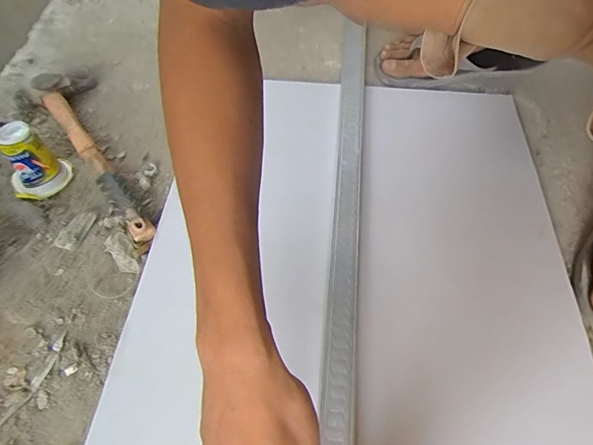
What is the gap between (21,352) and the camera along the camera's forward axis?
42.7cm

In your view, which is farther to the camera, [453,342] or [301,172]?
[301,172]

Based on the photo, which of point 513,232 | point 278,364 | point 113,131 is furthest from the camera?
point 113,131

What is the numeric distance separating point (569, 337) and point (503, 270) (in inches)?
3.94

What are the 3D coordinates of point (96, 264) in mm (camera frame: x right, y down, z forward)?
(-241, 51, 476)

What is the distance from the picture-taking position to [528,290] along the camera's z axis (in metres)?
0.48

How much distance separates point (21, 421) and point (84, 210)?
0.25 m

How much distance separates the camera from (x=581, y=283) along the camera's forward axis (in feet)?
1.51

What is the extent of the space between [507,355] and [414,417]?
128mm

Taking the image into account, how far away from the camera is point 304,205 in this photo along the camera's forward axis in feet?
2.05

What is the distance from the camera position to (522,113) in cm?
61.4

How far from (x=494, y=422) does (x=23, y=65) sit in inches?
33.98

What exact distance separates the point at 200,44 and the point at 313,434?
0.27m

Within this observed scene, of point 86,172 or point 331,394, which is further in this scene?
point 86,172

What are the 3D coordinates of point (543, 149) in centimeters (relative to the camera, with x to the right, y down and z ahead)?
(36.7, -10.9, 58.5)

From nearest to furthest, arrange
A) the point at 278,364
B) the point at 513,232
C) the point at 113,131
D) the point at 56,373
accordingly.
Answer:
1. the point at 278,364
2. the point at 56,373
3. the point at 513,232
4. the point at 113,131

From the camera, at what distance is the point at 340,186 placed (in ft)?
1.67

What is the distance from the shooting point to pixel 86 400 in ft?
1.34

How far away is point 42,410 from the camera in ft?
1.33

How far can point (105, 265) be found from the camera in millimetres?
477

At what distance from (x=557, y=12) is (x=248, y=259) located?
0.40m

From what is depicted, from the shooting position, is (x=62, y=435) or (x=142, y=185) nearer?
(x=62, y=435)

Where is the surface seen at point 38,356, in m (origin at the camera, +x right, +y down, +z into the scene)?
(-0.279, 0.145, 0.425)
